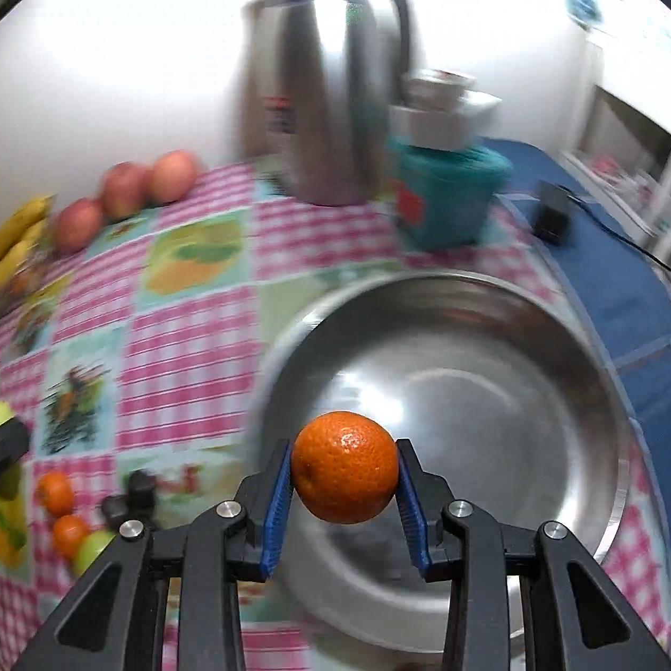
### Suppose a bug flipped the camera feed horizontally. Would the black adapter then show up to the left or right of the orange at (342, 454)?
1) right
2) left
2

### Treating the image as a 2D array with row 0 at the bottom, is the black adapter in a lower-numbered row than the orange at (342, 454)?
1) yes
2) no
2

### Sorting objects by depth in ascending order, with depth measured from the camera, which comes last, the orange at (342, 454) or the black adapter?
1) the orange
2) the black adapter
2

### If the true camera distance of the orange at (342, 454) were mistakenly recorded as the distance of the black adapter, would the recorded value for the black adapter be too low or too high?
1) too high
2) too low
2

### If a waterline drawn on the image rose steadily from its bottom edge, which of the black adapter or the orange at (342, 454) would it reach last?
1) the black adapter
2) the orange
1

### If an outpainting tool extended the scene outward past the orange at (342, 454), away from the black adapter, which border would grow, right or left?
1) right
2) left
2

